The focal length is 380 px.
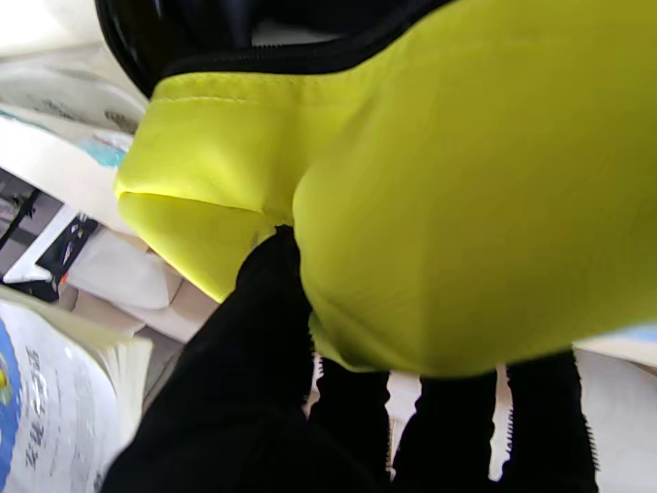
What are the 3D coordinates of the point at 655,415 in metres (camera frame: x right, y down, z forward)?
(0.413, 0.213, 0.436)

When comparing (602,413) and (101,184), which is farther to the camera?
(101,184)

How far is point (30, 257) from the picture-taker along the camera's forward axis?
4.737ft

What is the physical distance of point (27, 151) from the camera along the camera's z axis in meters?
0.675

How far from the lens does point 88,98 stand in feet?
1.170

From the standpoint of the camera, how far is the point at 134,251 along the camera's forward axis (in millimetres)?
985

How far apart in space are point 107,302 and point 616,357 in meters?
1.087

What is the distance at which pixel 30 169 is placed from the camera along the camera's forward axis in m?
0.793

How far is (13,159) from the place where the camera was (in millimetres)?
773

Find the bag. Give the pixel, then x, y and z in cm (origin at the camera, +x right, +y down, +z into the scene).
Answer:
[221, 26], at (-5.3, -11.1, 19.6)

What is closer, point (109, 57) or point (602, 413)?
point (109, 57)

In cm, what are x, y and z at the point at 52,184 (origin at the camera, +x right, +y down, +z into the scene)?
(-58.9, -13.3, 84.5)

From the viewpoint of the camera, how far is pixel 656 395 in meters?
0.445

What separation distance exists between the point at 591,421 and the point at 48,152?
0.888 meters

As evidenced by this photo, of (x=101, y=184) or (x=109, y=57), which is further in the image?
(x=101, y=184)

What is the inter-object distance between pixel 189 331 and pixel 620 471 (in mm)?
792

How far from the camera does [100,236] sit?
104.4cm

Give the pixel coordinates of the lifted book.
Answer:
[36,391]

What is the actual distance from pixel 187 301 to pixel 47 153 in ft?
1.302
